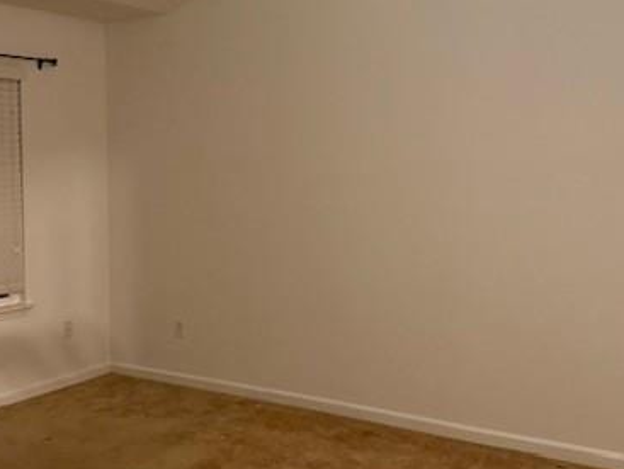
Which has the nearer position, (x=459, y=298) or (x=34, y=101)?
(x=459, y=298)

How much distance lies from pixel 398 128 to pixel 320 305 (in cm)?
106

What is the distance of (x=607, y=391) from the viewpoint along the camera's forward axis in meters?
3.34

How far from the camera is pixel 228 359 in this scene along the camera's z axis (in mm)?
4447

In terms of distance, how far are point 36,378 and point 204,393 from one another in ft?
3.29

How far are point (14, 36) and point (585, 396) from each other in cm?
354

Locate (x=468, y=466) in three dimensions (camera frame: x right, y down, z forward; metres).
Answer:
(0.70, 1.04, 3.39)

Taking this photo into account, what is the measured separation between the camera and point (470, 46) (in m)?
3.50

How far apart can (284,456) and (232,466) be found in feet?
0.84

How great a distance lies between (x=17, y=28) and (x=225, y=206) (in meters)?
1.55

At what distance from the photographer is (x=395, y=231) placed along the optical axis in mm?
3797

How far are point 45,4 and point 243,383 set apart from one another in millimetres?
2448

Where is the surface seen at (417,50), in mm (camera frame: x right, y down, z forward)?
(527, -923, 3646)

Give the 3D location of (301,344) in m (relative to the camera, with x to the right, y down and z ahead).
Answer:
(-0.06, 0.60, 4.16)

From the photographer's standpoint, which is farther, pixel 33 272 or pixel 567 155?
pixel 33 272

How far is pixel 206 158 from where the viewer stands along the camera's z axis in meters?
4.41

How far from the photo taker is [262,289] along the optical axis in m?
4.27

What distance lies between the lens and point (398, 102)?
373 cm

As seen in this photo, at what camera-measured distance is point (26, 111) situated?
4269 mm

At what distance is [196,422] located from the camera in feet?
13.1
